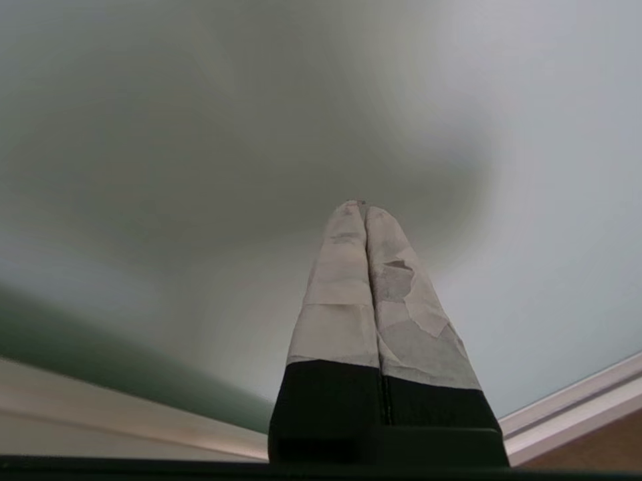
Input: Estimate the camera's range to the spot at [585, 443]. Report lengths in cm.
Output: Maybe 60.7 centimeters.
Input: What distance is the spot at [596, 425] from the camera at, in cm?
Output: The spot at [596, 425] sits about 55.3 centimeters away.
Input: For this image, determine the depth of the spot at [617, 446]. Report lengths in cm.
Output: Roughly 60.3 centimeters.
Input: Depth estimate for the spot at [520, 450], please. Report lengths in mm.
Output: It's about 567 millimeters away.
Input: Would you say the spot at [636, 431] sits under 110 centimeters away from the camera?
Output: Yes
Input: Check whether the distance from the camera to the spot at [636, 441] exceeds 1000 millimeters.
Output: No
